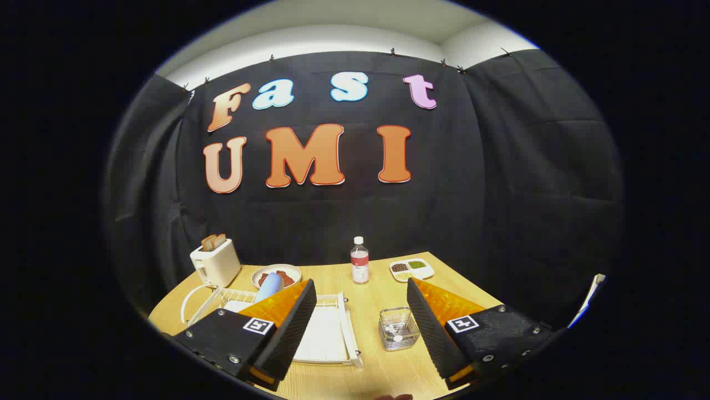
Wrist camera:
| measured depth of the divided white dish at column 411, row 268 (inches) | 24.8 |
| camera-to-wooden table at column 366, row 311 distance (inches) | 16.7 |
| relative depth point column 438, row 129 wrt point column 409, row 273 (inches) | 7.1 |
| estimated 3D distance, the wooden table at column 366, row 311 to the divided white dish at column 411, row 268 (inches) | 11.0 |
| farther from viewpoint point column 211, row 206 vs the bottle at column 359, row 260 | point column 211, row 206 |
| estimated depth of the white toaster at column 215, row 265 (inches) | 16.7 |
